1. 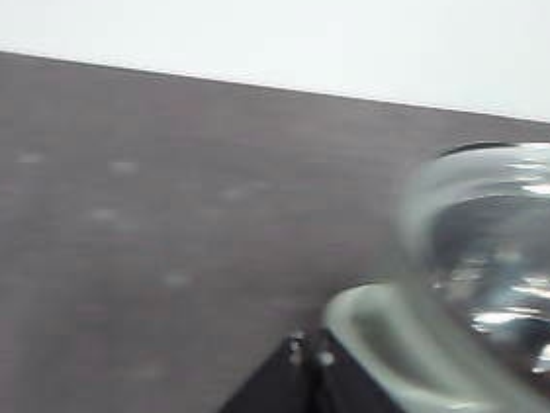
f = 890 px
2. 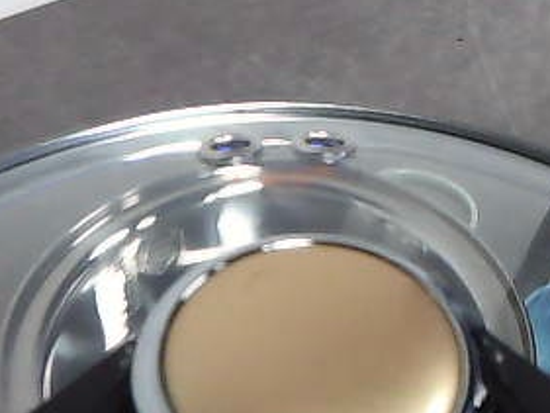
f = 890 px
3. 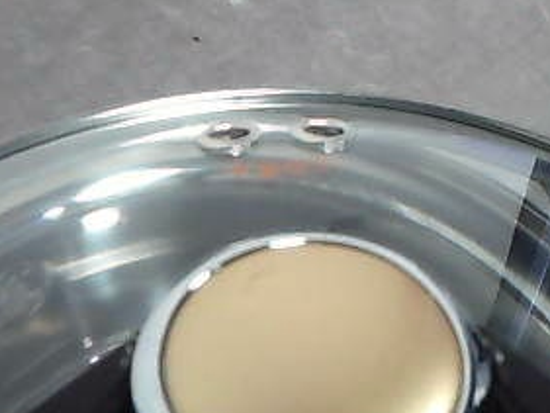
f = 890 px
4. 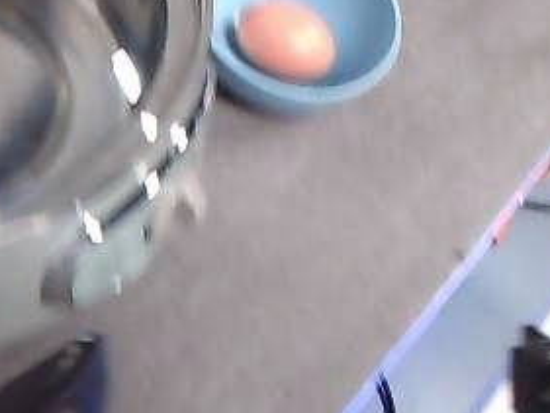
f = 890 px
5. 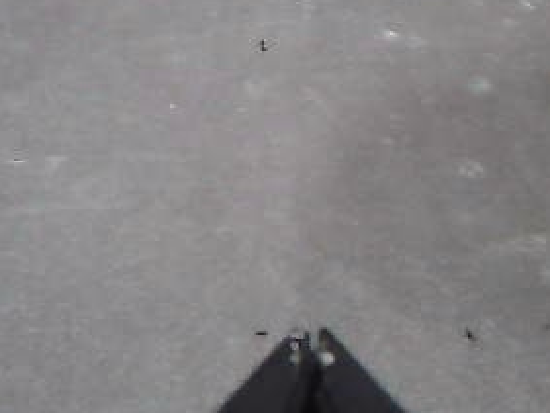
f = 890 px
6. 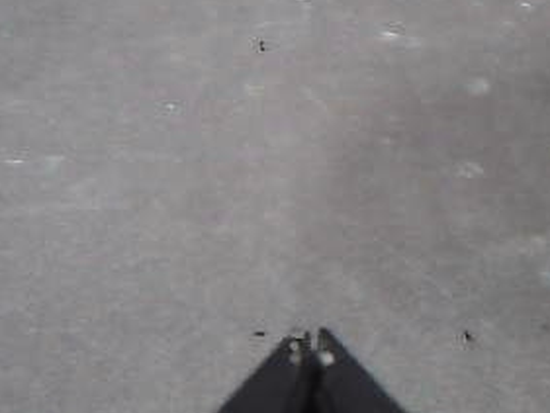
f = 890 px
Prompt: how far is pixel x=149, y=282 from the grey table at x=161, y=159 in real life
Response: ~89 mm

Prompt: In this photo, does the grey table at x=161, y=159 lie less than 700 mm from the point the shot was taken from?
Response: yes

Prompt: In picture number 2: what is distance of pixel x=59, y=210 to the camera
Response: ~187 mm

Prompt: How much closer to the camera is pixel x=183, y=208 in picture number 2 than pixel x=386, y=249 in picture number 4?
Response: 304 mm

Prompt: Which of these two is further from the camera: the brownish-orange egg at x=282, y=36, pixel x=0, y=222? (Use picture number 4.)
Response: the brownish-orange egg at x=282, y=36

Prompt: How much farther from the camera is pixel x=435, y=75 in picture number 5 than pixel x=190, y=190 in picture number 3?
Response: 293 mm

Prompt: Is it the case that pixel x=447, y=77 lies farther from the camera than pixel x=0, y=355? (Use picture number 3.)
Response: yes

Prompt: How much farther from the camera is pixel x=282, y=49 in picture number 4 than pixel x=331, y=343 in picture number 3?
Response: 383 mm

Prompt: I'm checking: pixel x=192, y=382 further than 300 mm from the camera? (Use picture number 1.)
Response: yes

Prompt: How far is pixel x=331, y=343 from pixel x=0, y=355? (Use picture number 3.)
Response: ~88 mm

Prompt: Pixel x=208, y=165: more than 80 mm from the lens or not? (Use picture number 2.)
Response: yes

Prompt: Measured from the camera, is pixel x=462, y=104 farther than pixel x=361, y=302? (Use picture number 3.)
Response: yes

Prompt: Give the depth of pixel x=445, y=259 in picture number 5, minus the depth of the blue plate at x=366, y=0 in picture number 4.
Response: -160 mm

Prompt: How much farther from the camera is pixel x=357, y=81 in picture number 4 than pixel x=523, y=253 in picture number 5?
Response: 123 mm

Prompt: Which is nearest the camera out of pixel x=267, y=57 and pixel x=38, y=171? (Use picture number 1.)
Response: pixel x=38, y=171

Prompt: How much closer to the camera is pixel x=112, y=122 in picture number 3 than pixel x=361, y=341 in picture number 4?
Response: 270 mm

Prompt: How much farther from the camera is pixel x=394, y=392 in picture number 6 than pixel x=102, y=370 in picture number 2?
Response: 169 mm

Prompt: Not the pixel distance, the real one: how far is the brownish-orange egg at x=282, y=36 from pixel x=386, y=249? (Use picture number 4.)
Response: ~131 mm

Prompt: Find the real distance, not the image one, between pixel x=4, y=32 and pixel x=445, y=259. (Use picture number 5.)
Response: ~323 mm

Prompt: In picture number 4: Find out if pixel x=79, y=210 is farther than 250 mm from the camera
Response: yes

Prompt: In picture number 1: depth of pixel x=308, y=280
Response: ~566 mm

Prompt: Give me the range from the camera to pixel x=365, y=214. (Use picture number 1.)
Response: ~663 mm

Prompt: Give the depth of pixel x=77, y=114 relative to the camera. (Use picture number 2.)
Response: ~741 mm

